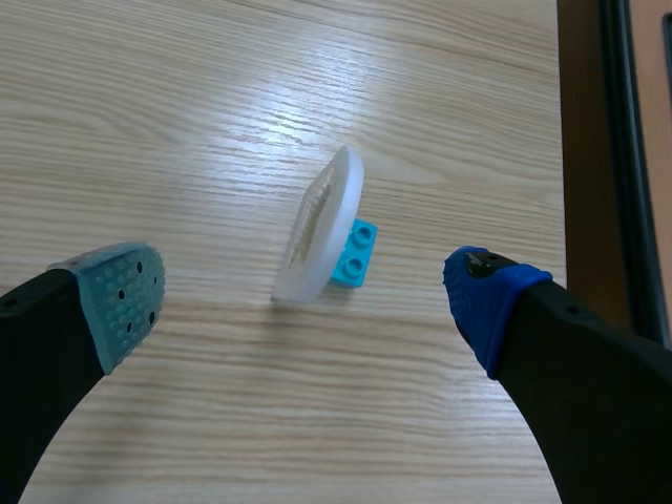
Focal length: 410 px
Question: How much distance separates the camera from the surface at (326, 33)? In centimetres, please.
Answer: approximately 24.6 cm

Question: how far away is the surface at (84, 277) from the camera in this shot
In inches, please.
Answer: approximately 3.5 in

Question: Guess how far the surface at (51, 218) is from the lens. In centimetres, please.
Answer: approximately 19.0 cm

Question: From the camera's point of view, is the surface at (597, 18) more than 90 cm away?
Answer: no

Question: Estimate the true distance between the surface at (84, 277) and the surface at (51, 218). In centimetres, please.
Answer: approximately 13.0 cm

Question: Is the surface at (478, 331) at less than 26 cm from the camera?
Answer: yes

